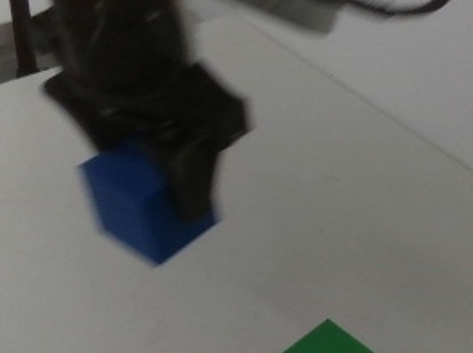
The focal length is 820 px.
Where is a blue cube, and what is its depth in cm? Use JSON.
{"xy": [140, 218], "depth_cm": 40.1}
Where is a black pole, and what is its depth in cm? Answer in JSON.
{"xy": [22, 47], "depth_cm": 83.3}
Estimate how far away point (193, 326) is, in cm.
59.3
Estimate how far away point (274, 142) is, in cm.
76.7
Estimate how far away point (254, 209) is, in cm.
69.6
